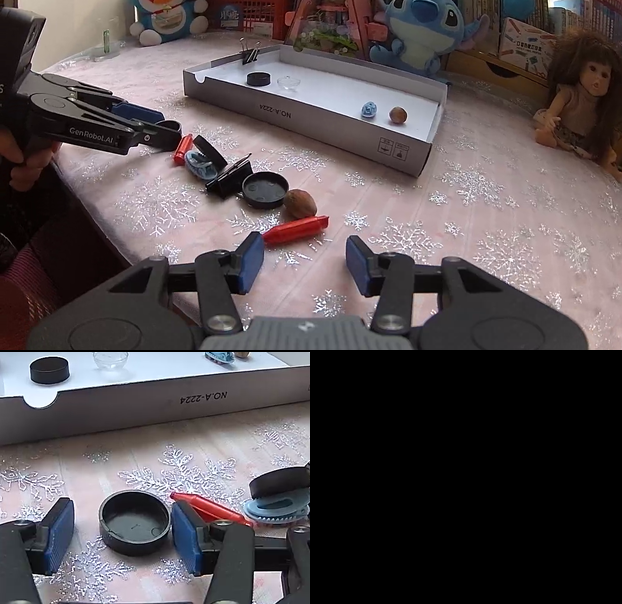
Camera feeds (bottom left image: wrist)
### Please estimate how far the white cardboard tray located at (151, 412) lies from the black puck located at (49, 371). (Unit: centimeters)
Roughly 10.2 centimeters

### Which is closest to the camera between the white cardboard tray located at (151, 412) and the black puck located at (49, 371)?
The white cardboard tray

### Is the point at (1, 540) set back farther from the camera than the black round cap located at (134, 524)?
No

### Can you tell if the point at (57, 471) is more than 29 centimeters away from the camera?
No

### Give an estimate of the distance between the blue clip located at (218, 354) and the black round cap located at (134, 524). (Unit: centimeters)
Roughly 22.3 centimeters

### Can you tell how far the blue clip located at (218, 354) is from the camera in centimeters?
Roughly 32.2 centimeters

